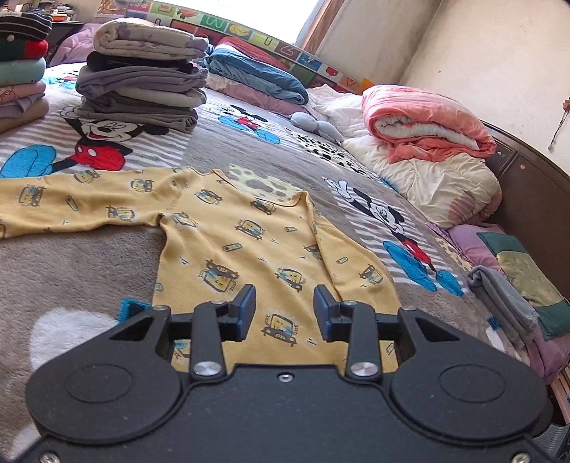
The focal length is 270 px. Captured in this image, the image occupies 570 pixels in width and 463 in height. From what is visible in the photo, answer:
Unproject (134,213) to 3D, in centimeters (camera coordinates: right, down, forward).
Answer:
(-15.0, -1.6, 23.2)

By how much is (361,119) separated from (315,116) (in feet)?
0.824

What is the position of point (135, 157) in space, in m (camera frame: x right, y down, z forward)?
(-0.212, -0.100, 0.319)

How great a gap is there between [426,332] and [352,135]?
1361 millimetres

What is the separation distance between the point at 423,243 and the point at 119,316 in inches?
24.73

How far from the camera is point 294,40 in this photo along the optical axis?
61.15 inches

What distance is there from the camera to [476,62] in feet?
3.706

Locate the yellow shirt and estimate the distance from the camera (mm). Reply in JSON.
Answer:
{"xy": [242, 228], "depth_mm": 301}

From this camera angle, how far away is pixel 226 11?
1.304 meters

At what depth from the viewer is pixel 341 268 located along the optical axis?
0.322 m

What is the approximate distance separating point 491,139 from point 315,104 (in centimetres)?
93.3

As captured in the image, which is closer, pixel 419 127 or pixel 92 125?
pixel 92 125

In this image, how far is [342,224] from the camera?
0.454 m

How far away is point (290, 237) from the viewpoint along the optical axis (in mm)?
334

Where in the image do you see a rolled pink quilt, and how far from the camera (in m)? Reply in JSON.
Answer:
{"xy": [424, 124], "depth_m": 0.907}

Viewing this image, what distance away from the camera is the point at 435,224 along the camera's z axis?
2.561 ft

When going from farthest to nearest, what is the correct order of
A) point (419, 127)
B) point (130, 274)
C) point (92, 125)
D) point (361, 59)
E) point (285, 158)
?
point (361, 59)
point (419, 127)
point (285, 158)
point (92, 125)
point (130, 274)

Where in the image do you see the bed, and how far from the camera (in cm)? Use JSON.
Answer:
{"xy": [89, 270], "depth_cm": 16.3}

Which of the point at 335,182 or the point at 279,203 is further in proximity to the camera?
the point at 335,182

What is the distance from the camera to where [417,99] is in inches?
36.55
